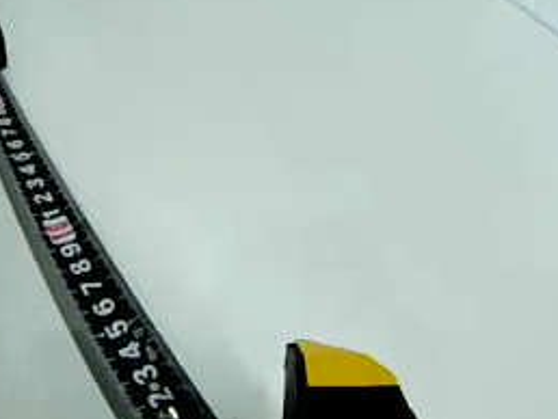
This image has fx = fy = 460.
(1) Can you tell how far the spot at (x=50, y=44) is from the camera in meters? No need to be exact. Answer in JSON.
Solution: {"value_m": 0.24}
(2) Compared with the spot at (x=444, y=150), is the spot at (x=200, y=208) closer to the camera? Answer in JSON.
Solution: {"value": true}
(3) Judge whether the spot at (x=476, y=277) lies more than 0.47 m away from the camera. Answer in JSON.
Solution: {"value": false}
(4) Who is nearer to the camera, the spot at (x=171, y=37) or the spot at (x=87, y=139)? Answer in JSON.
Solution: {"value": "spot at (x=87, y=139)"}
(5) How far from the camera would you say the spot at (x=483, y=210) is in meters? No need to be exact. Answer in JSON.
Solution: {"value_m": 0.22}
